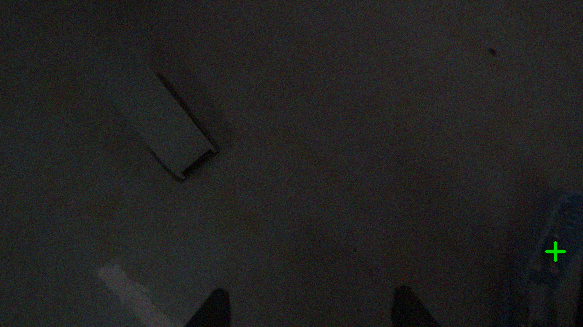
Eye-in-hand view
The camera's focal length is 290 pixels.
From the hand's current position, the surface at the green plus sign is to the right.
